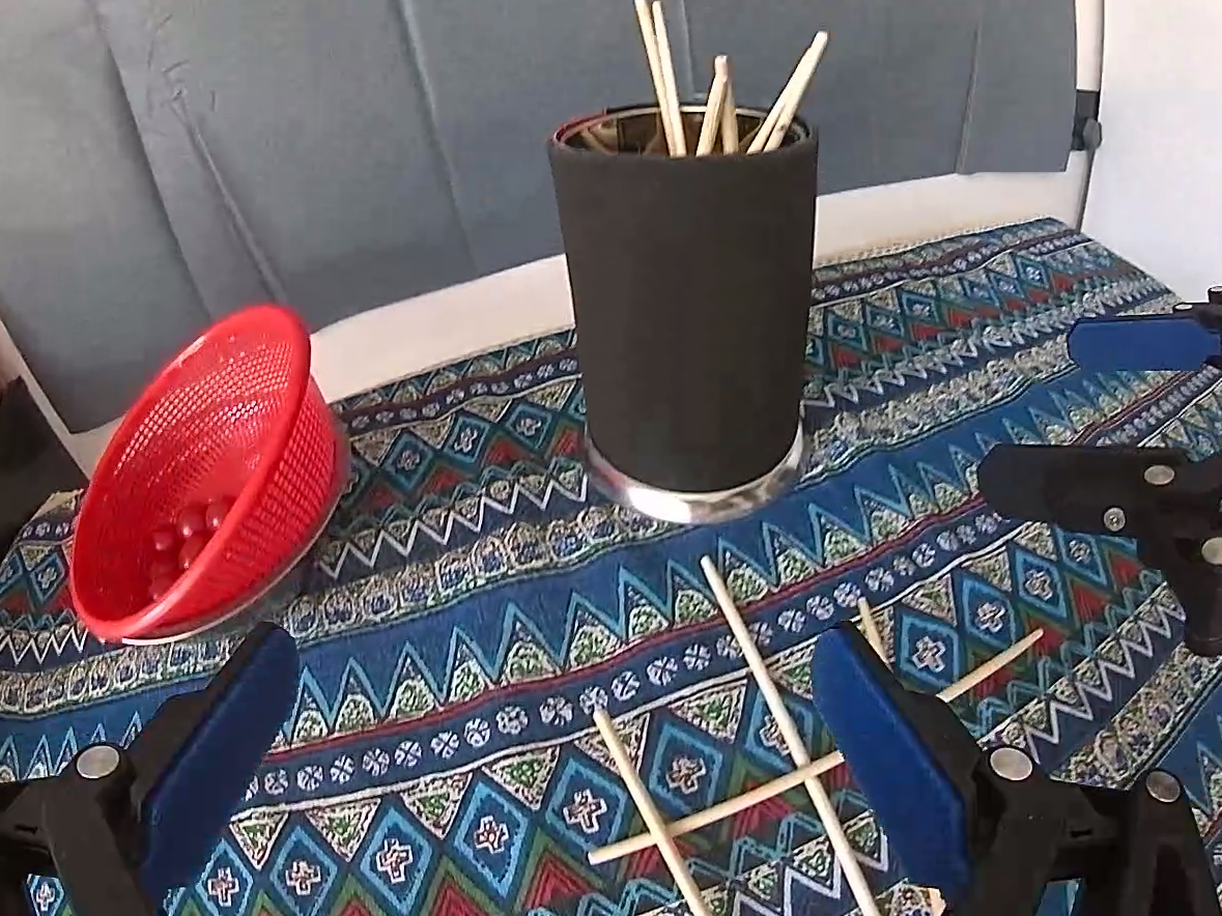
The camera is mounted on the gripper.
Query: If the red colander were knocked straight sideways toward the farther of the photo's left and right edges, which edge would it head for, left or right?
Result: right
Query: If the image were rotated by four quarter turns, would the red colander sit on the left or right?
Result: left
